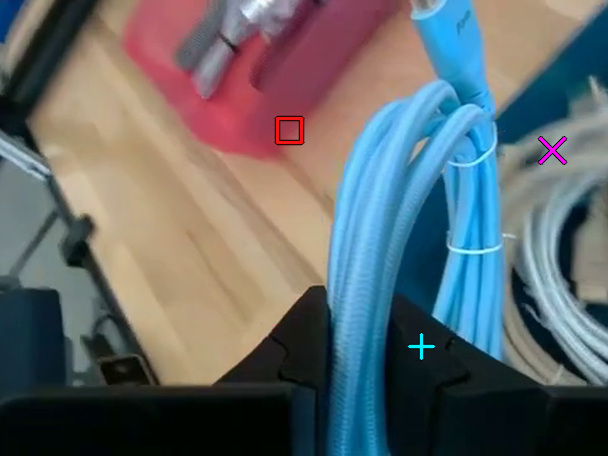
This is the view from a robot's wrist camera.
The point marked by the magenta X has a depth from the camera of 8 inches.
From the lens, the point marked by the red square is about 13 inches away.
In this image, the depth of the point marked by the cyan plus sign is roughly 3 inches.
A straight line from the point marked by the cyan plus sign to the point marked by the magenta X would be 7 inches long.
